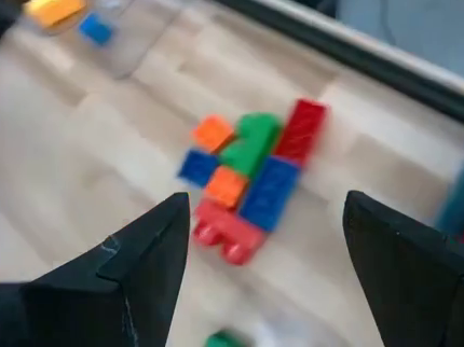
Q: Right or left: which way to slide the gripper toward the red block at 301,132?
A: right
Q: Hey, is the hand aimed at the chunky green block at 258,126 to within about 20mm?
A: No
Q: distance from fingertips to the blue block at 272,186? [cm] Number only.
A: 21.1
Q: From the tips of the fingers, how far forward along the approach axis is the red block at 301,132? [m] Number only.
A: 0.220
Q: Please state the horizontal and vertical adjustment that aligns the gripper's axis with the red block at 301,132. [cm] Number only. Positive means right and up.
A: 4.5, -4.4
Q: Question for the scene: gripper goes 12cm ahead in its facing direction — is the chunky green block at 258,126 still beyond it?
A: Yes
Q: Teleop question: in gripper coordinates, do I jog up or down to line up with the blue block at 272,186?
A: down
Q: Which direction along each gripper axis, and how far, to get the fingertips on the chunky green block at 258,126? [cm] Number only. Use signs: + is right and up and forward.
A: 0.5, -4.0, 22.1
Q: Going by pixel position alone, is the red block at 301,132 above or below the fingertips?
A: Above
